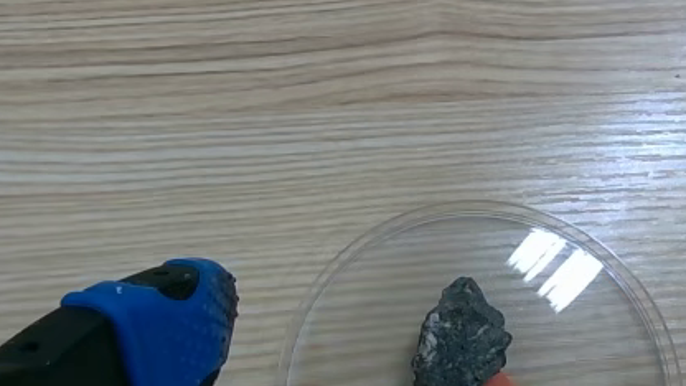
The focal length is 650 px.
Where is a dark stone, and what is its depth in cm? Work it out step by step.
Position in the image: (462, 340)
Edge pixels: (425, 318), (487, 380)
Span in pixels = sqrt((487 - 425)**2 + (380 - 318)**2) = 88 px
Real span ~ 2.0 cm
Depth = focal length * real span / span in pixels = 650 * 2.0 / 88 = 14.8 cm
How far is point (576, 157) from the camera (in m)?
0.176
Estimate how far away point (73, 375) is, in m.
0.079
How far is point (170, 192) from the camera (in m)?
0.174
